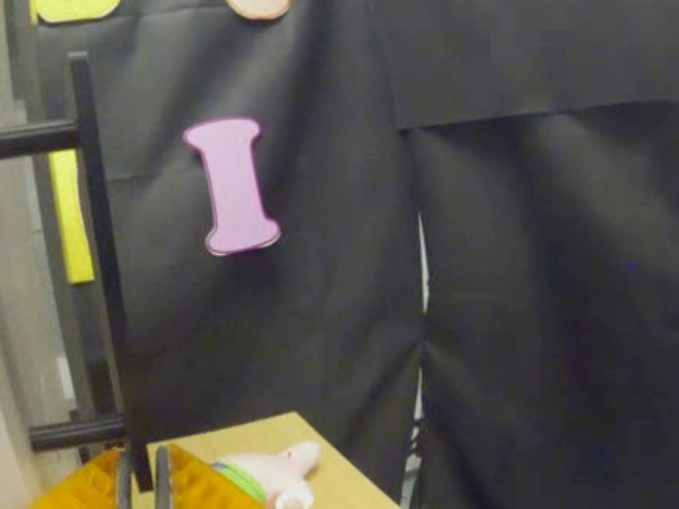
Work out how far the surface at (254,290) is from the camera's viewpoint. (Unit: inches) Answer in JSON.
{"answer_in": 38.3}
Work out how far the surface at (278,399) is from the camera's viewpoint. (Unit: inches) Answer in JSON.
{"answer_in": 40.1}
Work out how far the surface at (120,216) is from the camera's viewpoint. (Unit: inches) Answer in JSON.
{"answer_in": 33.3}
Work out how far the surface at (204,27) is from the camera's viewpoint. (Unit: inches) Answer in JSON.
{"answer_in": 36.8}
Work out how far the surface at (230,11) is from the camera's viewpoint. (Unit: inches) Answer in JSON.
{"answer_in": 37.8}
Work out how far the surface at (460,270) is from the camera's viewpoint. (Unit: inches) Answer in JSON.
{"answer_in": 42.2}
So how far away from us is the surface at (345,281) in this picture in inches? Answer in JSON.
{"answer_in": 41.9}
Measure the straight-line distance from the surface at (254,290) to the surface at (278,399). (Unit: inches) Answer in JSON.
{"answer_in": 10.7}
